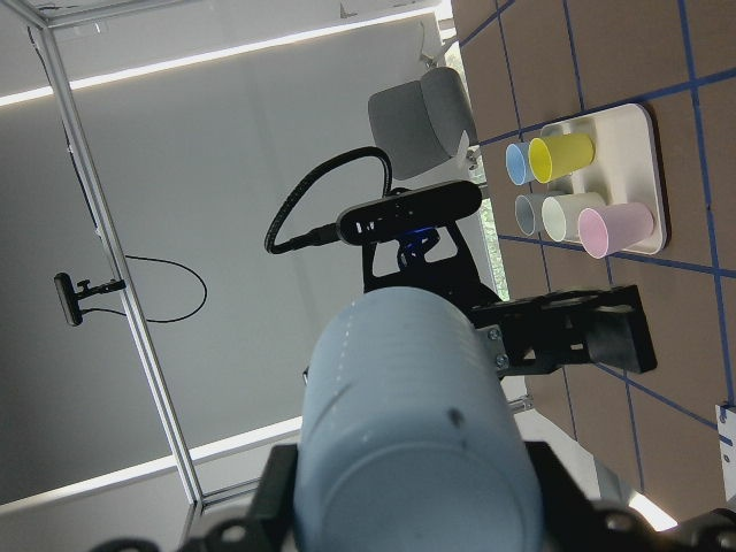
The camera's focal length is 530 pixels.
* **the IKEA cup at pixel x=556, y=155 grip opening:** 2.5 in
* **real length of the IKEA cup at pixel x=556, y=155:** 4.1 in
